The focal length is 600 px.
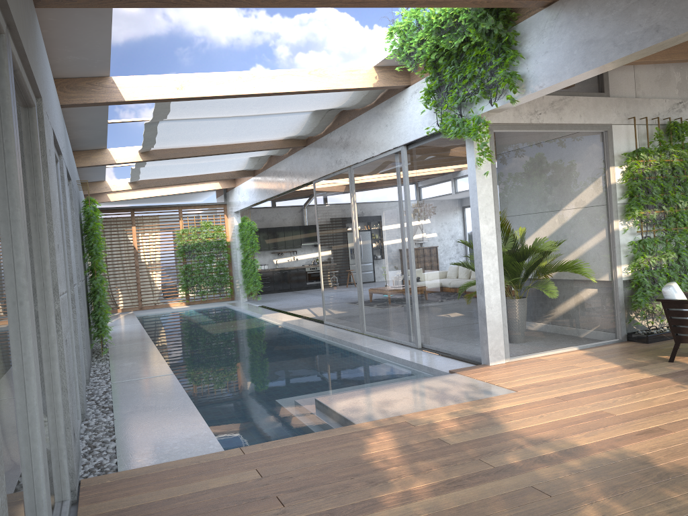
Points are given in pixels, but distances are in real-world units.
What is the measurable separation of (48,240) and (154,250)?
15116mm

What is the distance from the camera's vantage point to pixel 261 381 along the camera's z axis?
23.0 ft

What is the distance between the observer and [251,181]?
15732 mm

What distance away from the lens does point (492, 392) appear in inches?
214

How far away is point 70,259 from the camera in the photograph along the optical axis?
18.1ft

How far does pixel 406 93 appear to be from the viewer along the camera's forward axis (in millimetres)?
7723

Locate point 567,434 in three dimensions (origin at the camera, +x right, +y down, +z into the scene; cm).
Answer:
(155, 123, 415)

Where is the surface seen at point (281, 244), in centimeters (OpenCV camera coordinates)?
(-220, -46, 2105)

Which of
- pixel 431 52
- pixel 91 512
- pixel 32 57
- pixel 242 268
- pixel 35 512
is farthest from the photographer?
pixel 242 268

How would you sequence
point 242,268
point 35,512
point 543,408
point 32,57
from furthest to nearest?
point 242,268
point 543,408
point 32,57
point 35,512

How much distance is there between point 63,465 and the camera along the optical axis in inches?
141

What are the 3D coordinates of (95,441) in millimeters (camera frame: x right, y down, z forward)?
(-2038, 1503, 4891)

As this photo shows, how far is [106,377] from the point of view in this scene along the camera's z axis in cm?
760

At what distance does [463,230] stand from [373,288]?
2.54 m

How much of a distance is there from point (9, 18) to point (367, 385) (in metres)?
4.87

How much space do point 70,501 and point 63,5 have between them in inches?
123

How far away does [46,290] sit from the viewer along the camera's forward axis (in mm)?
3559

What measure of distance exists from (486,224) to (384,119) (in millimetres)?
2618

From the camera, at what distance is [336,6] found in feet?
15.0

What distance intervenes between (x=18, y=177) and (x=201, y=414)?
3.77 meters

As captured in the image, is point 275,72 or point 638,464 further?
point 275,72

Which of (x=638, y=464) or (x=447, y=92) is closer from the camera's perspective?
(x=638, y=464)

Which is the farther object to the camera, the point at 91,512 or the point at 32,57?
the point at 91,512
